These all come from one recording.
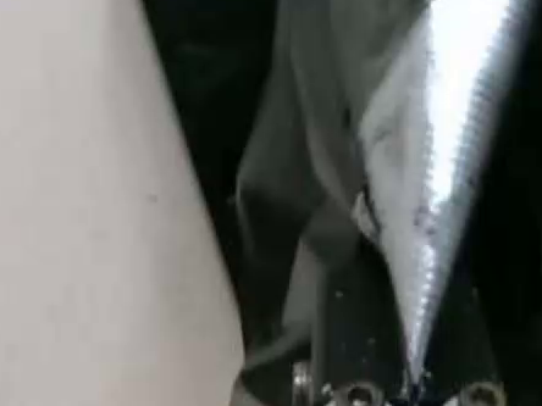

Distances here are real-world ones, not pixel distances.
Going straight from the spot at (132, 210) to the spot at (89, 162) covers 0.034 m.
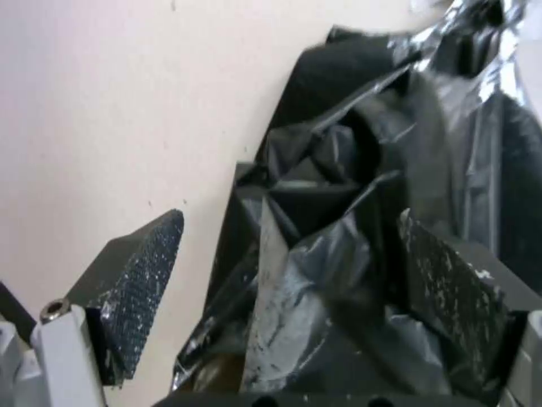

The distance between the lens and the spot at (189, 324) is 0.439 m.
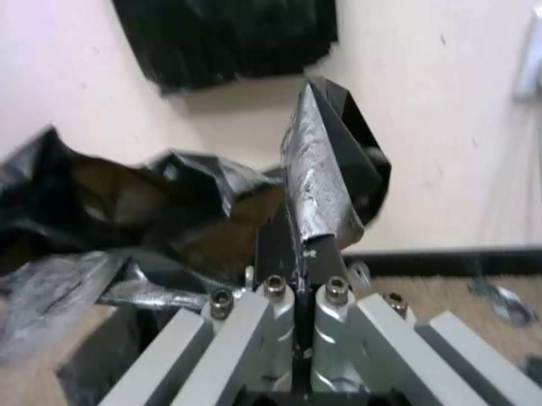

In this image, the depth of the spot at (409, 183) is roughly 0.497 m.
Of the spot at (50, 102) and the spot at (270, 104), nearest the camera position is the spot at (270, 104).
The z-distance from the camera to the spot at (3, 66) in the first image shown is 0.367 m.
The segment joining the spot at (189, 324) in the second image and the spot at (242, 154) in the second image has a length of 0.231 m.
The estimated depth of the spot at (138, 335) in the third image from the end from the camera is 0.412 m.
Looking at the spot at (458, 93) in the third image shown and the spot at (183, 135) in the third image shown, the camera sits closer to the spot at (458, 93) in the third image shown.
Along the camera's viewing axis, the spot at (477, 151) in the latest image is 0.445 m out.
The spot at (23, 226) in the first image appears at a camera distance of 0.382 m.
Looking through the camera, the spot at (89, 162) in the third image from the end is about 0.387 m away.
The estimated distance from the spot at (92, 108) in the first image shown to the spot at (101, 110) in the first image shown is 0.006 m.
